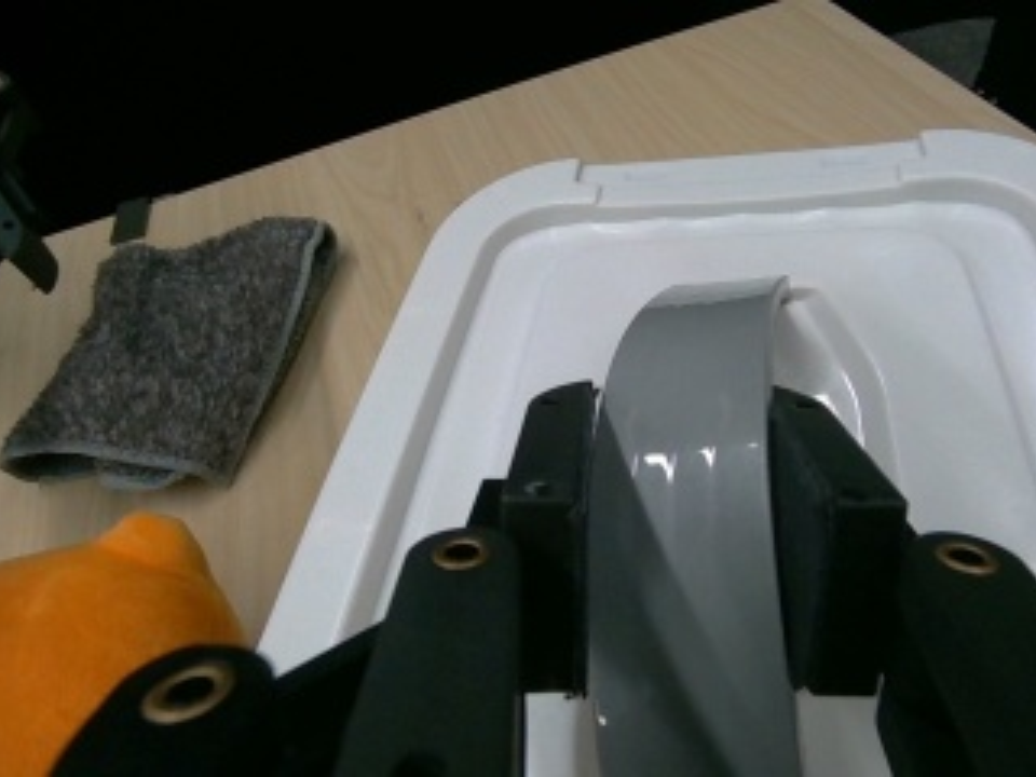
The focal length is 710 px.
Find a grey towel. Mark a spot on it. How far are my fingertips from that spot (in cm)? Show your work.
Where the fingertips would meet: pixel (657, 429), depth ~ 11.2 cm
Grey towel: pixel (147, 409), depth ~ 29.8 cm
Forward = object depth - fingertip depth = 29.8 - 11.2 = 18.6 cm
Right of the fingertips ~ -20.3 cm
Down from the fingertips ~ 0.3 cm
Straight-line distance = sqrt(forward**2 + right**2 + down**2) = sqrt(18.6**2 + (-20.3)**2 + 0.3**2) = 27.5 cm
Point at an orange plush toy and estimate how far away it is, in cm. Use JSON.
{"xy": [43, 623], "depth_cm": 18.0}
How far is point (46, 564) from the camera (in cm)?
20.0
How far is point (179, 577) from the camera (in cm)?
20.4
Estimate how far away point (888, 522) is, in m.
0.066
